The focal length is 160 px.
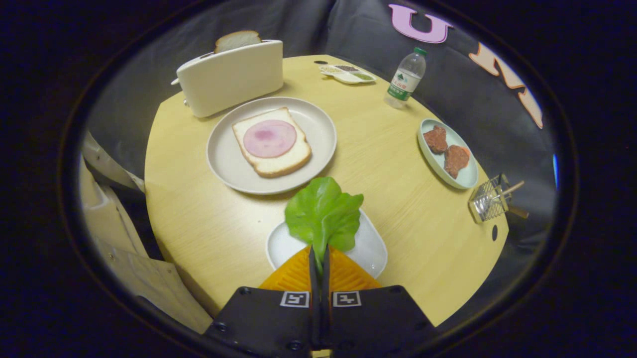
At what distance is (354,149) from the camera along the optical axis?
275mm

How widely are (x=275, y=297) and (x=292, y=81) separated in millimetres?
498

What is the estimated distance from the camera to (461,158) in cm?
28.3

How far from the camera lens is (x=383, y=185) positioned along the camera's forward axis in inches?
10.01

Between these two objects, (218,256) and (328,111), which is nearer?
(218,256)

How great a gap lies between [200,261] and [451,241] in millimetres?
427

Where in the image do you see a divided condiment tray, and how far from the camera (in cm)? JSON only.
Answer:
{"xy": [347, 73], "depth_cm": 38.4}

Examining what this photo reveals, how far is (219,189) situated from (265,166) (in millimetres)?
82

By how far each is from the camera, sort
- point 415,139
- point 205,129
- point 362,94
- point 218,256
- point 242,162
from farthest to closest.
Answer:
point 362,94 > point 415,139 > point 205,129 > point 242,162 > point 218,256

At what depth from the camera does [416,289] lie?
0.589ft

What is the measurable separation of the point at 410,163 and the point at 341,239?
233mm

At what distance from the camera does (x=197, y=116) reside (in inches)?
9.00

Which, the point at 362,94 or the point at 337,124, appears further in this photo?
the point at 362,94

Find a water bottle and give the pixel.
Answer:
[407, 78]

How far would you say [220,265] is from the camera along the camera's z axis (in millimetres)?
159

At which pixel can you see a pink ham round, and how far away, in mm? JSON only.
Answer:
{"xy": [270, 138], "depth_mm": 222}

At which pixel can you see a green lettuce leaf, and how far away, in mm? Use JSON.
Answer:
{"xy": [323, 214], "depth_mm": 145}

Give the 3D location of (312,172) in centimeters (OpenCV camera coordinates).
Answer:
(-1.5, -2.0, 22.4)

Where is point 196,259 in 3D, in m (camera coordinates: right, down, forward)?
(-0.180, 0.120, 0.154)

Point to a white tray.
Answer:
[371, 248]

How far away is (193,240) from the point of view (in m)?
0.17

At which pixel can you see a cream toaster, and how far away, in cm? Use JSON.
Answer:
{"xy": [230, 77], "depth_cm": 19.4}

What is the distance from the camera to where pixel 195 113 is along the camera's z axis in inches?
8.53
